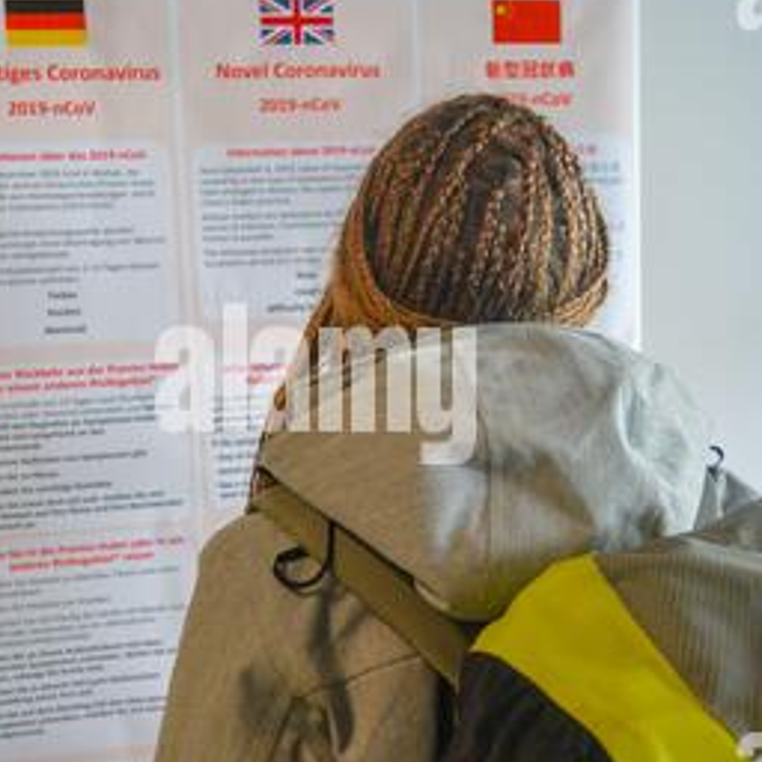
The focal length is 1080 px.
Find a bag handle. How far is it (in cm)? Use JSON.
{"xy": [364, 578], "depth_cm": 73.7}
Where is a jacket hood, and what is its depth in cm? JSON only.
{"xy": [498, 456], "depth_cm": 65.6}
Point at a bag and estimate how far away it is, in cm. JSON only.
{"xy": [444, 647], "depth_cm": 69.1}
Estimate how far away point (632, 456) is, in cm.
67.4
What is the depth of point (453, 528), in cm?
65.2
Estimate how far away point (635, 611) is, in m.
0.58
